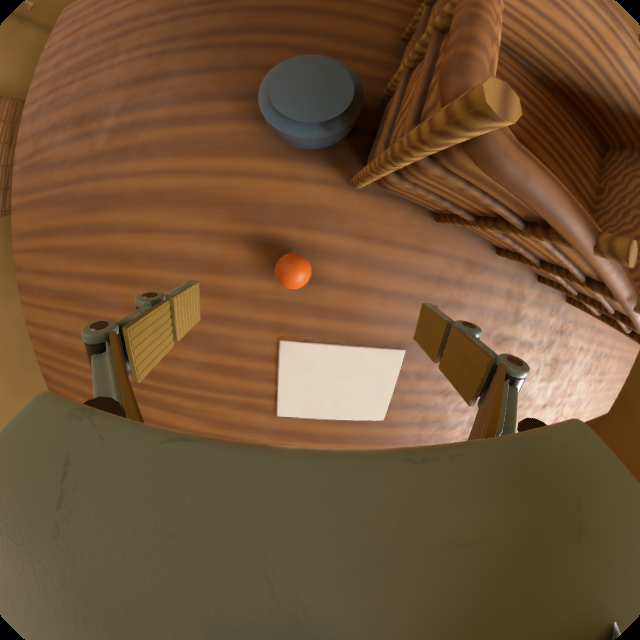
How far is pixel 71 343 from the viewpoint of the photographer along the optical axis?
0.341 m

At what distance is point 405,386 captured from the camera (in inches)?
15.50

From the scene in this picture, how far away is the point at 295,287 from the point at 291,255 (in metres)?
0.036

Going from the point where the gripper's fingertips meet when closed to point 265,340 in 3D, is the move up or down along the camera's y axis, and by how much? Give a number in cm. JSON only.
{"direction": "down", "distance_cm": 3.5}

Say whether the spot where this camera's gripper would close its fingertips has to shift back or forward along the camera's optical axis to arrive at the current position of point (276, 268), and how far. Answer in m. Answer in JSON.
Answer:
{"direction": "forward", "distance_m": 0.086}

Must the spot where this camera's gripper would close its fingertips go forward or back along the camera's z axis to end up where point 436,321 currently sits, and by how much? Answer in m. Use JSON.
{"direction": "back", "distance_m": 0.025}

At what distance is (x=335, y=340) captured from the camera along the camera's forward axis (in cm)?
35.6

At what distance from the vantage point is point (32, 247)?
0.263 metres

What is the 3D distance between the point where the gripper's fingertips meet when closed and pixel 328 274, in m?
0.132

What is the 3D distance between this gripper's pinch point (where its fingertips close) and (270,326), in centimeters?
15.7

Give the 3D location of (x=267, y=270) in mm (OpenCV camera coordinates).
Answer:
(-65, -61, 315)

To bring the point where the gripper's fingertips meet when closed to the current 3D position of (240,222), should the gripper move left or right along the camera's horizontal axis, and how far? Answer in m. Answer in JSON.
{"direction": "left", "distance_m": 0.088}

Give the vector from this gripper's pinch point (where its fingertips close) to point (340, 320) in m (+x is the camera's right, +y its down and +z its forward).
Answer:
(0.034, 0.008, 0.145)

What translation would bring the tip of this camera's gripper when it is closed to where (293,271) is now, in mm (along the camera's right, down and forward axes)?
(-21, -45, 77)

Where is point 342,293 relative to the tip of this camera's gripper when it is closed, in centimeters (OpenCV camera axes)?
(3.6, -2.6, 13.1)

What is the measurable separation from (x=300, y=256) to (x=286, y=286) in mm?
37

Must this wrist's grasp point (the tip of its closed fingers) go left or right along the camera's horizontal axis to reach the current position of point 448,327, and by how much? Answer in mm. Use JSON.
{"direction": "right", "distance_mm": 94}

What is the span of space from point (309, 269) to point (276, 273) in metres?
0.037

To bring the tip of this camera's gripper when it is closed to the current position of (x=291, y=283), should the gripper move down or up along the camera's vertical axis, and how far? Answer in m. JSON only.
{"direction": "up", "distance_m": 0.033}

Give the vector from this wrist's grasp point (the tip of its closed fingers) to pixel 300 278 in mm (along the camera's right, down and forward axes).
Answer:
(-14, -38, 83)
